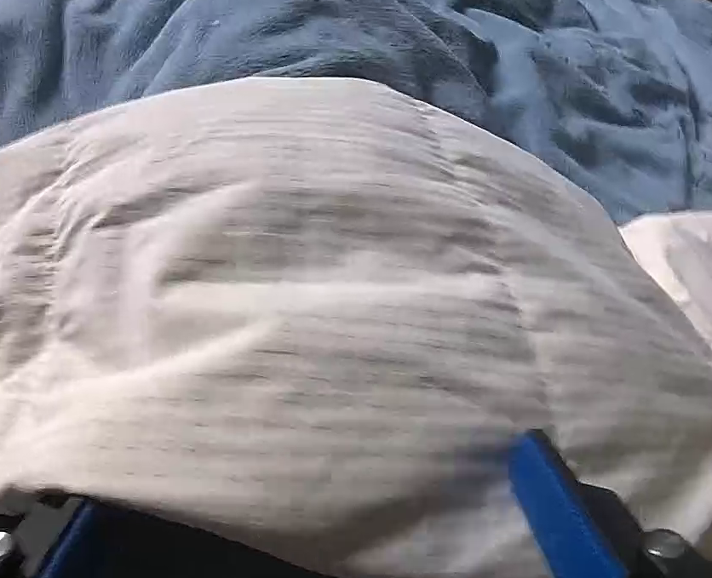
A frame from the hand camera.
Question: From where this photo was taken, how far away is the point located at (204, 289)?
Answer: 129 millimetres

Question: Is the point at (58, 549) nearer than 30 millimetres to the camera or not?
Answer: no

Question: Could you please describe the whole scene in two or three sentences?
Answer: A large, pale cream piece of fabric with fine stripes and soft creases fills most of the view. Behind it lies a rumpled blue-grey cloth with a fuzzy look, and the blue and black fingers of a gripper reach in from the bottom edge.

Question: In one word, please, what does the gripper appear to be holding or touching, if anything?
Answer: Fabric

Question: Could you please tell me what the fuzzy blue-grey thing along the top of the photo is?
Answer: It looks like a soft, rumpled blanket.

